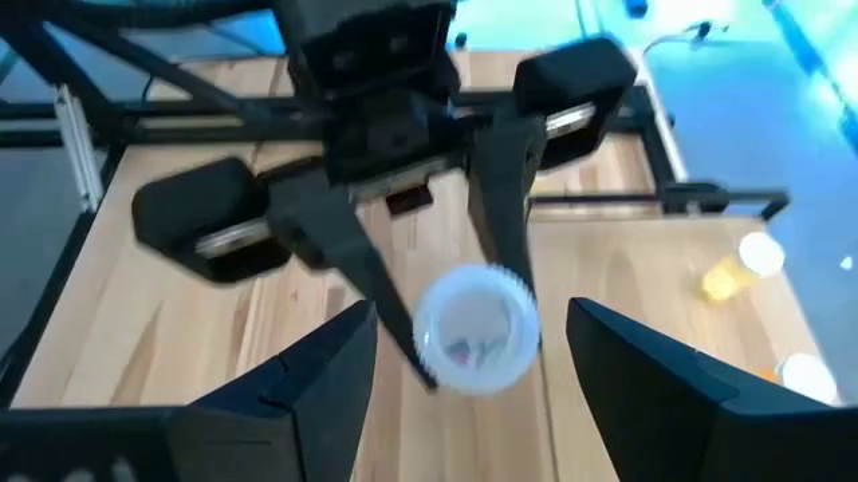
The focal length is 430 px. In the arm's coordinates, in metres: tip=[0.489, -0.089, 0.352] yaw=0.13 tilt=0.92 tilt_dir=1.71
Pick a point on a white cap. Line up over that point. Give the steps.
White cap: pixel (477, 315)
Where the gripper would land: (476, 333)
Error right in the picture ≈ 0.001 m
Error up in the picture ≈ 0.005 m
Picture right, in the arm's axes = (cos(yaw), sin(yaw)) = (cos(0.13), sin(0.13)) = (0.992, 0.130)
Picture up, in the arm's axes = (-sin(yaw), cos(yaw)) = (-0.130, 0.992)
Move = error right * picture right + error up * picture up = 0.001 * (0.992, 0.130) + 0.005 * (-0.130, 0.992) = (0.000, 0.005) m
New position = tip + move = (0.489, -0.089) + (0.000, 0.005) = (0.489, -0.084) m
Distance to move = sqrt(0.000^2 + 0.005^2) = 0.005 m
Lined up before the move (within 0.02 m)? 0.005 < 0.02, so yes
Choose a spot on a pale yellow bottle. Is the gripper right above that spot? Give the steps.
Pale yellow bottle: pixel (755, 261)
Where the gripper would land: (476, 333)
Error right in the picture ≈ 0.192 m
Error up in the picture ≈ 0.094 m
Picture right, in the arm's axes = (cos(yaw), sin(yaw)) = (cos(0.13), sin(0.13)) = (0.992, 0.130)
Picture up, in the arm's axes = (-sin(yaw), cos(yaw)) = (-0.130, 0.992)
Move = error right * picture right + error up * picture up = 0.192 * (0.992, 0.130) + 0.094 * (-0.130, 0.992) = (0.178, 0.118) m
New position = tip + move = (0.489, -0.089) + (0.178, 0.118) = (0.667, 0.029) m
Distance to move = sqrt(0.178^2 + 0.118^2) = 0.214 m
Lined up (within 0.02 m)? 0.214 >= 0.02, so no
